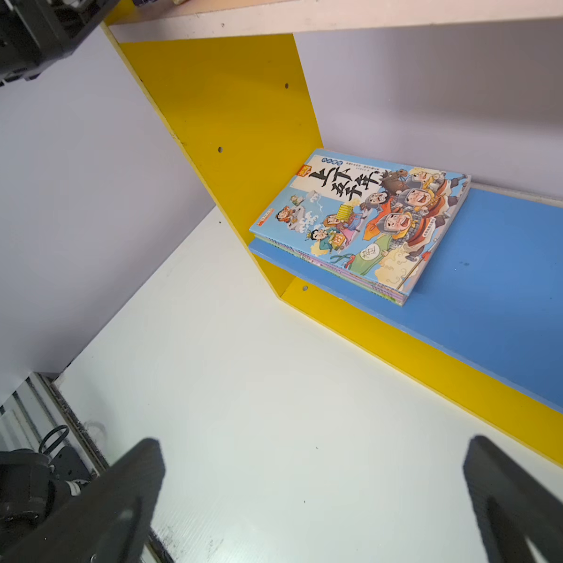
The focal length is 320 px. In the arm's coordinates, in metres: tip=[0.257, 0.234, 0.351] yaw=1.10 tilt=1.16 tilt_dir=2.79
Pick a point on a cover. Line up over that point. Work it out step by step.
Cover: at (361, 216)
Spot straight below the gripper: (391, 524)
Offset right in the picture ≈ 0.019 m (measured parallel to the ground, though from here the point appears left of the landing spot)
Offset up in the picture ≈ 0.281 m
Picture right, in the arm's axes = (cos(yaw), sin(yaw)) = (cos(1.10), sin(1.10)) = (0.454, 0.891)
Picture up, in the arm's axes = (-sin(yaw), cos(yaw)) = (-0.891, 0.454)
Move = offset right × picture right + offset up × picture up = 0.019 × (0.454, 0.891) + 0.281 × (-0.891, 0.454) = (-0.242, 0.145) m
Target = tip + move = (0.257, 0.234) + (-0.242, 0.145) = (0.015, 0.379) m
Length of the move = √((-0.242)² + 0.145²) = 0.282 m
Lined up before the move (within 0.02 m)? 0.282 ≥ 0.02, so no
